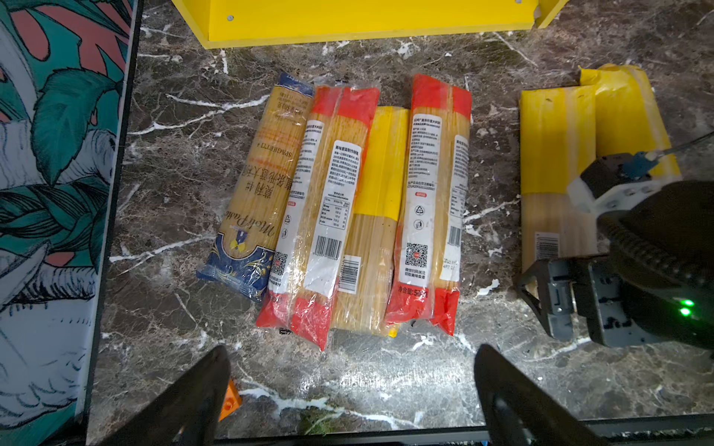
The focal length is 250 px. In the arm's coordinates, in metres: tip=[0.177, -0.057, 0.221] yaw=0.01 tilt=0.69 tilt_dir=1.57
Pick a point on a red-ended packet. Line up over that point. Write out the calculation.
Red-ended packet: pixel (427, 253)
Spot straight below the gripper: (348, 304)
Error right in the picture ≈ 0.086 m
Error up in the picture ≈ 0.051 m
Picture right, in the arm's axes = (cos(yaw), sin(yaw)) = (cos(0.01), sin(0.01)) = (1.000, 0.010)
Picture up, in the arm's axes = (-sin(yaw), cos(yaw)) = (-0.010, 1.000)
Move = error right × picture right + error up × picture up = 0.086 × (1.000, 0.010) + 0.051 × (-0.010, 1.000) = (0.085, 0.052) m
New position = tip + move = (0.177, -0.057) + (0.085, 0.052) = (0.262, -0.005) m
Length of the move = √(0.085² + 0.052²) = 0.100 m
Lined up to begin with (within 0.02 m)? 0.100 ≥ 0.02, so no
